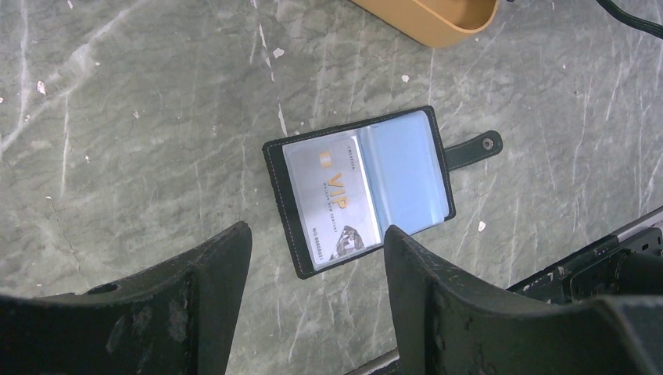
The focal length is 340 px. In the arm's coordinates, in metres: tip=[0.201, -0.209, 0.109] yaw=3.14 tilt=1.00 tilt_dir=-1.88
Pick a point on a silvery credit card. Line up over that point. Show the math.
Silvery credit card: at (323, 158)
Spot straight below the gripper: (261, 218)
Error right in the image ≈ 0.044 m
Error up in the image ≈ 0.045 m
Image right, in the arm's axes = (cos(yaw), sin(yaw)) = (cos(3.14), sin(3.14)) = (-1.000, 0.002)
Image up, in the arm's axes = (-sin(yaw), cos(yaw)) = (-0.002, -1.000)
Move = error right * image right + error up * image up = 0.044 * (-1.000, 0.002) + 0.045 * (-0.002, -1.000) = (-0.044, -0.045) m
Goal = tip + move = (0.201, -0.209) + (-0.044, -0.045) = (0.157, -0.254) m
Distance to move = sqrt((-0.044)^2 + (-0.045)^2) = 0.063 m
Lined up before the move (within 0.02 m)? 0.063 >= 0.02, so no
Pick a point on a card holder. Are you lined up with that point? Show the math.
Card holder: at (360, 172)
Spot straight below the gripper: (261, 218)
Error right in the image ≈ 0.075 m
Error up in the image ≈ 0.035 m
Image right, in the arm's axes = (cos(yaw), sin(yaw)) = (cos(3.14), sin(3.14)) = (-1.000, 0.002)
Image up, in the arm's axes = (-sin(yaw), cos(yaw)) = (-0.002, -1.000)
Move = error right * image right + error up * image up = 0.075 * (-1.000, 0.002) + 0.035 * (-0.002, -1.000) = (-0.075, -0.035) m
Goal = tip + move = (0.201, -0.209) + (-0.075, -0.035) = (0.126, -0.244) m
Distance to move = sqrt((-0.075)^2 + (-0.035)^2) = 0.083 m
Lined up (within 0.02 m)? 0.083 >= 0.02, so no
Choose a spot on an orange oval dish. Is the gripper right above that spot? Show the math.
Orange oval dish: at (435, 21)
Spot straight below the gripper: (261, 218)
Error right in the image ≈ 0.121 m
Error up in the image ≈ 0.151 m
Image right, in the arm's axes = (cos(yaw), sin(yaw)) = (cos(3.14), sin(3.14)) = (-1.000, 0.002)
Image up, in the arm's axes = (-sin(yaw), cos(yaw)) = (-0.002, -1.000)
Move = error right * image right + error up * image up = 0.121 * (-1.000, 0.002) + 0.151 * (-0.002, -1.000) = (-0.121, -0.151) m
Goal = tip + move = (0.201, -0.209) + (-0.121, -0.151) = (0.080, -0.360) m
Distance to move = sqrt((-0.121)^2 + (-0.151)^2) = 0.193 m
Lined up (within 0.02 m)? 0.193 >= 0.02, so no
